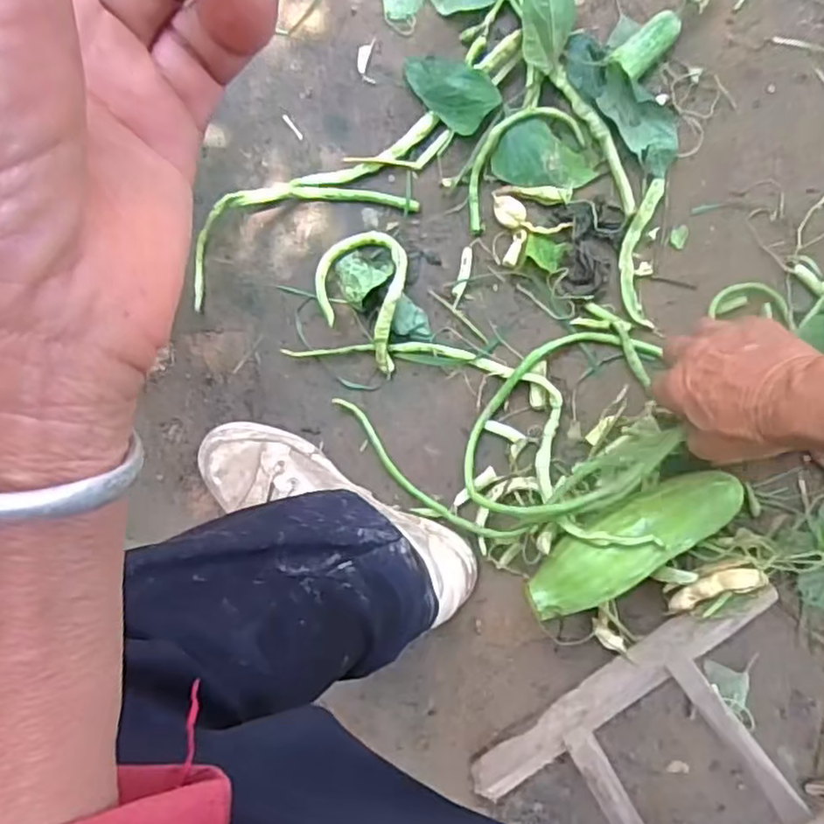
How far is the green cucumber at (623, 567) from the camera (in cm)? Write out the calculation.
Endpoints: (531, 605), (737, 478)
Real span: about 18.5 cm
Span in the image = sqrt((737 - 531)^2 + (605 - 478)^2) = 242 px
Focal length: about 690 px
Depth = focal length * real span / span in the image = 690 * 18.5 / 242 = 52.7 cm
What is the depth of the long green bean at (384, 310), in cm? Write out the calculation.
Endpoints: (395, 239), (378, 368)
Real span: about 10.1 cm
Span in the image = sqrt((395 - 378)^2 + (368 - 239)^2) = 130 px
Depth = focal length * real span / span in the image = 690 * 10.1 / 130 = 53.6 cm
